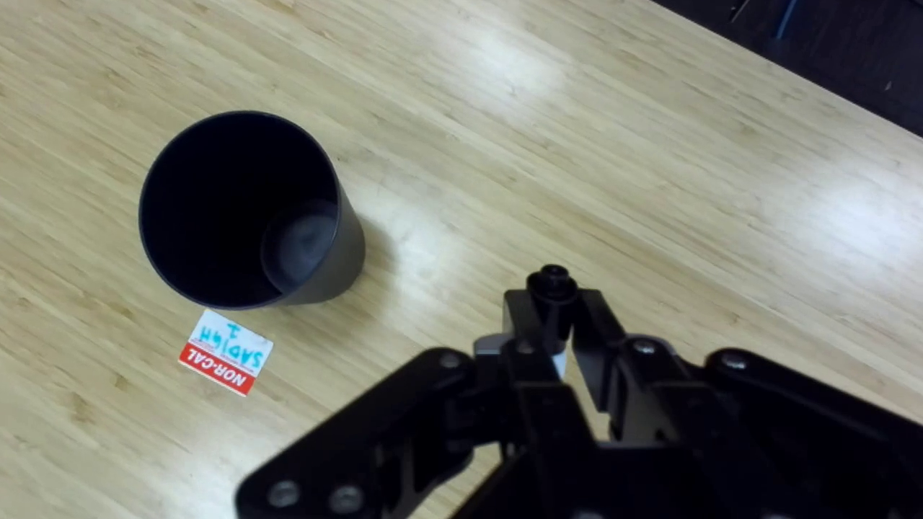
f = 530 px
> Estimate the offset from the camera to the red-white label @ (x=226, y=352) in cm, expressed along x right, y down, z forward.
(-15.3, 5.9, 34.4)
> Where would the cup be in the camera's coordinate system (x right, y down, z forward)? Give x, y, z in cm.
(-13.2, -1.5, 34.0)
